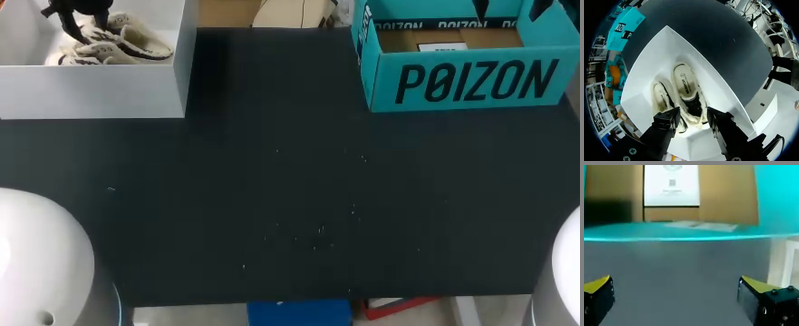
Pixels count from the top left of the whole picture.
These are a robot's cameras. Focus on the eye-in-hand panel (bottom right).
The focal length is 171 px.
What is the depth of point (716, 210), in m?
0.34
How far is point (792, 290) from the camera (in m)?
0.07
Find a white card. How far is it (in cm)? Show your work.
Pixel: (671, 170)
Edges: (644, 170), (697, 170)
Span in the image = 697 - 644 = 53 px
Physical span ≈ 11.2 cm
Distance = focal length * physical span / span in the image = 171 * 11.2 / 53 = 36.1 cm
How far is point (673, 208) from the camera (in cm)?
34.6
